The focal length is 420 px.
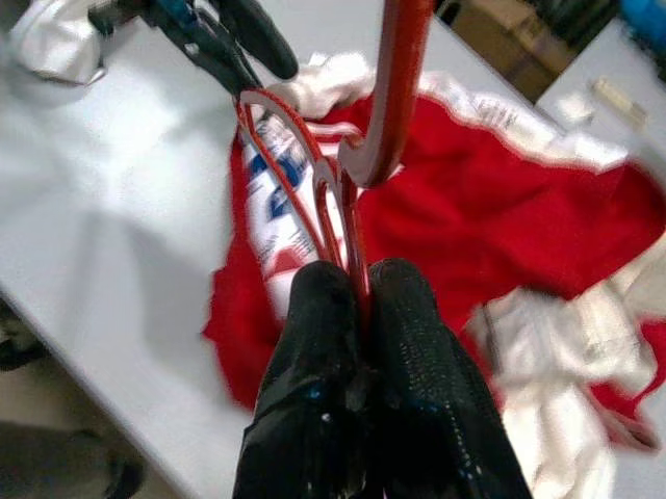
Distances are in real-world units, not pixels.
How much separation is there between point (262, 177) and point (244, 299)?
0.08 meters

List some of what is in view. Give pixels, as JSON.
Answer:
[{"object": "thin red wire hanger", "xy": [313, 199]}]

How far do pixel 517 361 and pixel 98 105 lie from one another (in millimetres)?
384

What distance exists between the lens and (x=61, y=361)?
25.0cm

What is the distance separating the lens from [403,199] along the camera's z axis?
30.3 centimetres

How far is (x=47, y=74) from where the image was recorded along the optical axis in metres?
0.33

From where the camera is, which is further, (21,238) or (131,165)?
(131,165)

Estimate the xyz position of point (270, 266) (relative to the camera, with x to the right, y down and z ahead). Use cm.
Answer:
(-3.7, 1.0, 23.7)

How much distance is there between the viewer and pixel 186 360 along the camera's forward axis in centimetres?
27.8

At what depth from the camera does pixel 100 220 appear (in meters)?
0.30

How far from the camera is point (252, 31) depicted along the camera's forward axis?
0.814 ft

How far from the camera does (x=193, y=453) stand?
254 mm

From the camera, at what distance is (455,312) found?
0.928 feet

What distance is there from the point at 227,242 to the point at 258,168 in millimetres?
90

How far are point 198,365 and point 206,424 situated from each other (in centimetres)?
3.8

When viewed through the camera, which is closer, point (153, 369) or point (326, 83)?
point (153, 369)

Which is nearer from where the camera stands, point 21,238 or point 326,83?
point 21,238

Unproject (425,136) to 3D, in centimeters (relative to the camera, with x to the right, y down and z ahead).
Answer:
(7.0, -8.7, 32.3)
